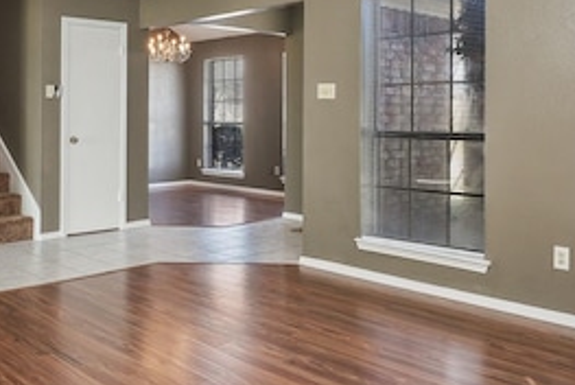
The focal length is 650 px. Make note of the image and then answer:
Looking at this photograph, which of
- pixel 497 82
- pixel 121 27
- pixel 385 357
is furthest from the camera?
pixel 121 27

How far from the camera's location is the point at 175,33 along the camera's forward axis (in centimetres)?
841

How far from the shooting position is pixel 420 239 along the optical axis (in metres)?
4.81

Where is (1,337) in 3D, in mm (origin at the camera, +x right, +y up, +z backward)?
(-1574, -791, -3499)

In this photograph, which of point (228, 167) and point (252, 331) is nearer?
point (252, 331)

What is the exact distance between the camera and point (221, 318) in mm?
4044

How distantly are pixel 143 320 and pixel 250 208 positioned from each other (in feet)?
15.1

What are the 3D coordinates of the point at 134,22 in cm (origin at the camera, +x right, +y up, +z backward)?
(-163, 180, -661)

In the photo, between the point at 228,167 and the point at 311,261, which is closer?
the point at 311,261

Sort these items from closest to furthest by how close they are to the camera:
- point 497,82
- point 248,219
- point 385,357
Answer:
point 385,357 < point 497,82 < point 248,219

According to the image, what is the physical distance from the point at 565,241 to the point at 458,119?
3.32 ft

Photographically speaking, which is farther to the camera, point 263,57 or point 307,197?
point 263,57

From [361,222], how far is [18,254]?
9.56 feet

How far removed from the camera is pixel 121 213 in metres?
6.80

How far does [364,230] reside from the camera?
16.5 ft

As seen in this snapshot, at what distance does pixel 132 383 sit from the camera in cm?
304

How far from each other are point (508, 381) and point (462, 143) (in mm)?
1755

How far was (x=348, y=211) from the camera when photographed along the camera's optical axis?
5.10 metres

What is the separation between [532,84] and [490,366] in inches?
66.6

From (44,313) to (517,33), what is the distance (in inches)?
132

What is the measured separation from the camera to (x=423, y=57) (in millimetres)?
4686

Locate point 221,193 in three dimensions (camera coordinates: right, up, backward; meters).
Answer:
(-1.03, 0.01, -9.90)

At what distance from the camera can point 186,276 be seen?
4.98 metres
